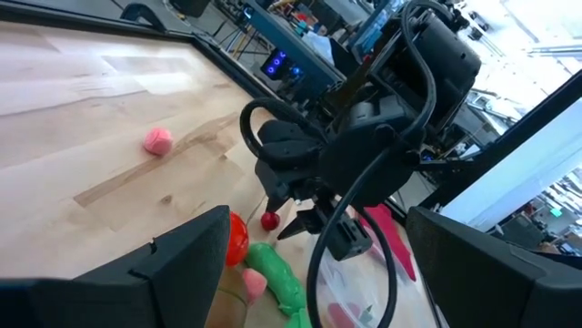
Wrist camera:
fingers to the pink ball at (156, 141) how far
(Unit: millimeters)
314
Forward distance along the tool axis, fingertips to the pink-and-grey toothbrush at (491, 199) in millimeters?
Not in view
